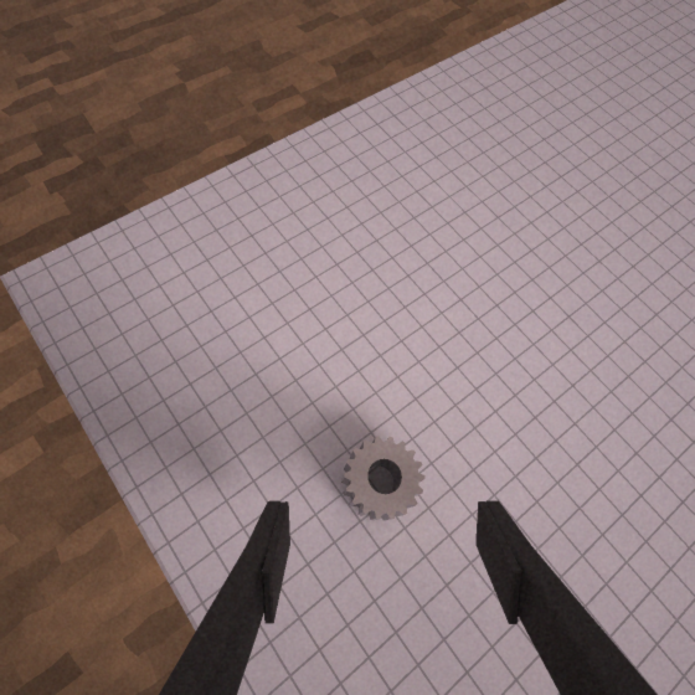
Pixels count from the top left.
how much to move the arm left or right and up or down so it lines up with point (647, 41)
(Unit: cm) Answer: right 18.9 cm, then up 22.6 cm
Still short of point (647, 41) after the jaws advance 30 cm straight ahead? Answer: no
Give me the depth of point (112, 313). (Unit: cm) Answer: roughly 20.6 cm
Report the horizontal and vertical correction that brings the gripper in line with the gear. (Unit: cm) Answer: right 0.8 cm, then up 0.5 cm
